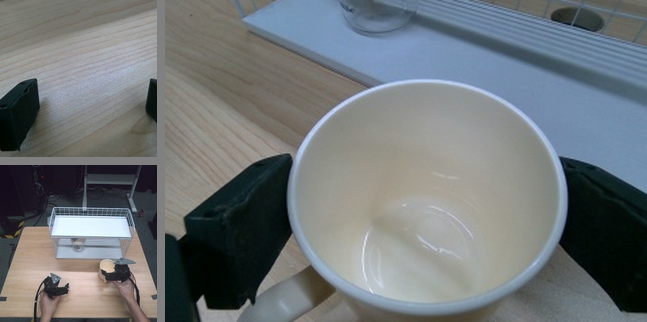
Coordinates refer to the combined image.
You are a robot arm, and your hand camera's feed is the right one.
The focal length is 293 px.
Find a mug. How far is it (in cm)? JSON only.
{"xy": [427, 166], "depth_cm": 13.9}
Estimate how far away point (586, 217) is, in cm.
7.9
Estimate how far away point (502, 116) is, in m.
0.101
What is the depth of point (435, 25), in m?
0.268
